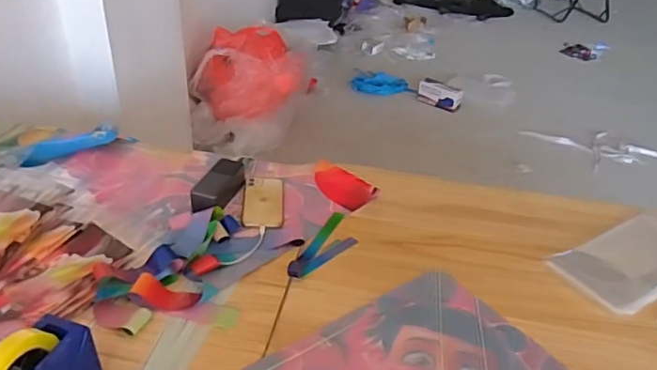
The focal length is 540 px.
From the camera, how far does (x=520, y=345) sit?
2.612 ft

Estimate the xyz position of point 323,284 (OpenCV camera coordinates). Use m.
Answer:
(-0.007, 0.160, 0.875)

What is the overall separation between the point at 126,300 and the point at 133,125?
84.2 centimetres

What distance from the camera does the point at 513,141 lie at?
2251 mm

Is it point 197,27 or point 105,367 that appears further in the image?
point 197,27

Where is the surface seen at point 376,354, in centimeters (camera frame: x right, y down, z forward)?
(6.8, 24.0, 77.0)

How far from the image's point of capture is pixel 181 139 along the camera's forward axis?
1.842m

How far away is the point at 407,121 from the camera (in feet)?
8.017

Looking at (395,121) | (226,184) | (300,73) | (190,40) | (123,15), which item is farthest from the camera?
(395,121)

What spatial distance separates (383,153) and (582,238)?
1.418m

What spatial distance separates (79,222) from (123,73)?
2.203 ft

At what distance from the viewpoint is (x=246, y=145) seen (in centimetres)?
213.7

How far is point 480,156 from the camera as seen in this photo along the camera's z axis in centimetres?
222.3

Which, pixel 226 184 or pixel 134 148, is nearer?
pixel 226 184

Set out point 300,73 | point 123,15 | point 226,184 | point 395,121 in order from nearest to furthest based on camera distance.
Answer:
point 226,184
point 123,15
point 300,73
point 395,121

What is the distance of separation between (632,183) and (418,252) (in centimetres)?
160.1

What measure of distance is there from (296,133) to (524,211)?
58.53 inches

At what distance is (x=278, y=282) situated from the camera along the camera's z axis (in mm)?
868

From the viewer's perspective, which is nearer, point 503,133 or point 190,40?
point 190,40

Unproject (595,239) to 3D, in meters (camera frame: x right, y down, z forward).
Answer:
(0.461, 0.095, 0.928)

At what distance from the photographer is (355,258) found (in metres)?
0.931

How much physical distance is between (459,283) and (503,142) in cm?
150.3

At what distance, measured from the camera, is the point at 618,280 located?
88.1 centimetres
